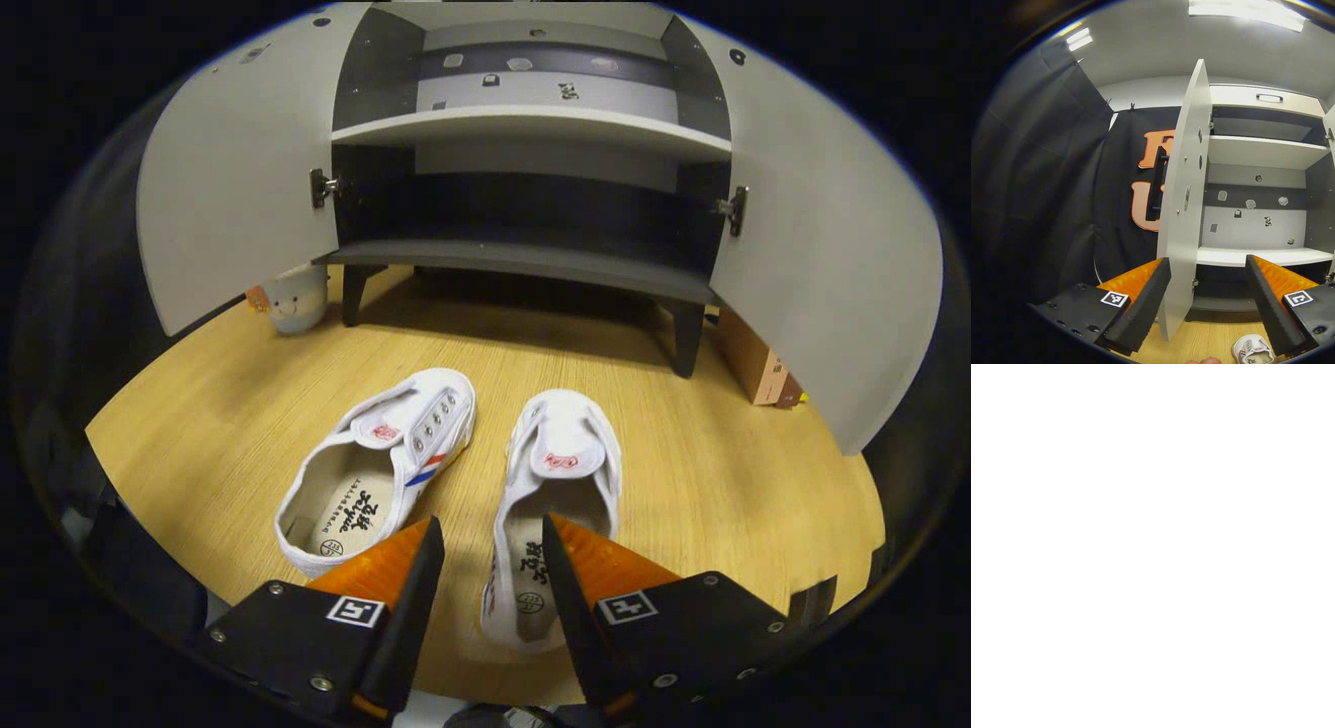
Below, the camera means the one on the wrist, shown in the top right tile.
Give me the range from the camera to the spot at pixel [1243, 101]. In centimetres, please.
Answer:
Roughly 54 centimetres from the viewpoint.
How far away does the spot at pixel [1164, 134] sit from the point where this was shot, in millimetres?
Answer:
Depth: 1113 millimetres.
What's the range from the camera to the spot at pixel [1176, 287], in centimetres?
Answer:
It's roughly 25 centimetres from the lens.
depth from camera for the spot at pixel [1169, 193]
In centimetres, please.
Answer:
The camera is 23 centimetres from the spot at pixel [1169, 193].
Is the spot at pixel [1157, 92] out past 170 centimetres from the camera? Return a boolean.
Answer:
true
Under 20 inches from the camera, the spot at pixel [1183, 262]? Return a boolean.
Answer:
true
